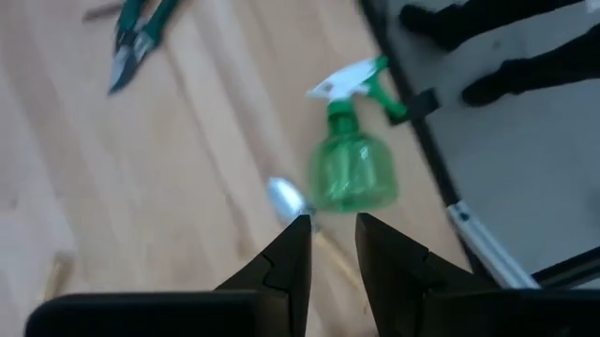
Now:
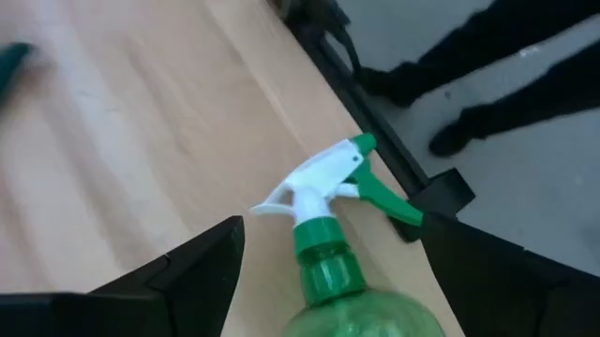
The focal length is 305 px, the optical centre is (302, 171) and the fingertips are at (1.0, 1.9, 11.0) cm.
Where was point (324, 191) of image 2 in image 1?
[348, 87]
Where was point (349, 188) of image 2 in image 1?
[362, 88]
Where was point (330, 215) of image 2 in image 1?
[349, 100]
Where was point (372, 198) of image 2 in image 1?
[377, 96]
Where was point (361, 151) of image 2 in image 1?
[376, 66]
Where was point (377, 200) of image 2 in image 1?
[379, 98]
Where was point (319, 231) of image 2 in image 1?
[342, 103]
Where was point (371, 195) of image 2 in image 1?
[376, 94]
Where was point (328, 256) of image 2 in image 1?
[343, 116]
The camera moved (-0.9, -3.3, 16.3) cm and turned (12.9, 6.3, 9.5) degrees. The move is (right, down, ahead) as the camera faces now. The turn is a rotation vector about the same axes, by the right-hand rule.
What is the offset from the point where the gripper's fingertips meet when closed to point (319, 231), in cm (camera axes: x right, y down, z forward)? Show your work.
Same point in image 1: (342, 103)
Lens distortion: small
Without the rotation = (342, 103) rotated by (-12.9, -6.3, -9.5) degrees = (302, 170)
Shift in y = 170 - 231 = -61 px
Pixels from centre = 170 - 171 = -1 px
Depth = (focal length × move down - pixels from centre × move ahead) / shift = (305 × (-3.3) - (-1) × 16.3) / (-61) = (-1006.5 - (-16.3)) / (-61) = -990.2 / (-61) = 16.2 cm
Right of the camera = (x - centre x) × depth / focal length = (319 - 302) × 16.2 / 305 = 0.9 cm
Down from the camera = (y - centre y) × depth / focal length = (231 - 171) × 16.2 / 305 = 3.2 cm
Offset = (right, down, depth) - fingertips = (0.9, 3.2, 16.2) - (1.0, 1.9, 11.0) = (-0.1, 1.3, 5.2) cm
Would the fingertips close on that exact spot? no
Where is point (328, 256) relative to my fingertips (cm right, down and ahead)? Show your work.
Same point in image 1: (343, 116)
Lens distortion: small
Without the rotation = (343, 116) rotated by (-12.9, -6.3, -9.5) degrees = (305, 182)
Shift in y = 182 - 256 = -74 px
Pixels from centre = 182 - 171 = 11 px
Depth = (focal length × move down - pixels from centre × move ahead) / shift = (305 × (-3.3) - 11 × 16.3) / (-74) = (-1006.5 - 179.3) / (-74) = -1185.8 / (-74) = 16.0 cm
Right of the camera = (x - centre x) × depth / focal length = (328 - 302) × 16.0 / 305 = 1.4 cm
Down from the camera = (y - centre y) × depth / focal length = (256 - 171) × 16.0 / 305 = 4.5 cm
Offset = (right, down, depth) - fingertips = (1.4, 4.5, 16.0) - (1.0, 1.9, 11.0) = (0.4, 2.6, 5.0) cm
Would the fingertips close on that exact spot? no
